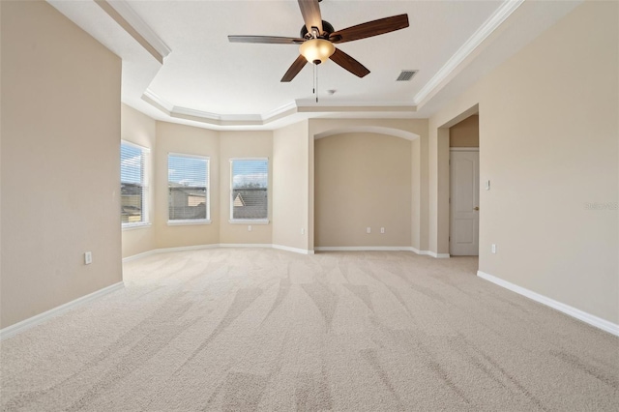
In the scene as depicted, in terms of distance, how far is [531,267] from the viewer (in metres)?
3.14

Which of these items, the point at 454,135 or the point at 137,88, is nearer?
the point at 137,88

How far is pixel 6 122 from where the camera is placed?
219 cm

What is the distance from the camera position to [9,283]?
221cm

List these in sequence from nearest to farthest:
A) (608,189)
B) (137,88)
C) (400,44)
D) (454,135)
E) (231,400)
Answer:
(231,400), (608,189), (400,44), (137,88), (454,135)

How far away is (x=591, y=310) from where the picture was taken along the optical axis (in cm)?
246

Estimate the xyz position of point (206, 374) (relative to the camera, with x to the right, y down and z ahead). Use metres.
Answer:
(-0.62, 1.01, 1.69)

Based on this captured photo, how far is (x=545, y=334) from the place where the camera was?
2242 millimetres

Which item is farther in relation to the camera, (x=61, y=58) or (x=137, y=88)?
(x=137, y=88)

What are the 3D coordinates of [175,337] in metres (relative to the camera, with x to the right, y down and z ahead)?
(-1.03, 1.01, 2.17)

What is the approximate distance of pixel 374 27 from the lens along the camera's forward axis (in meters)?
2.40

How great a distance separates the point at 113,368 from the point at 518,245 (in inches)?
159

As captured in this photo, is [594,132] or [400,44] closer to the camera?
[594,132]

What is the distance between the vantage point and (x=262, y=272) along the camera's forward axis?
4.28 m

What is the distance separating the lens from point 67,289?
274 centimetres

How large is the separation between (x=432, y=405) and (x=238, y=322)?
1598mm

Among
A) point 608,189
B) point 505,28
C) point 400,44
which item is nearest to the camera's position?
point 608,189

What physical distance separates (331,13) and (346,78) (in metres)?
1.53

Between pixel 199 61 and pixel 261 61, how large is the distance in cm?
86

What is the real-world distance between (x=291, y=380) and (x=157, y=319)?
151 cm

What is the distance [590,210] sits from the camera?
98.4 inches

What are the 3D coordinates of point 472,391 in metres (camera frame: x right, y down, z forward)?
(0.89, 1.01, 1.54)

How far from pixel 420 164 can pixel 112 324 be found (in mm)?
5733
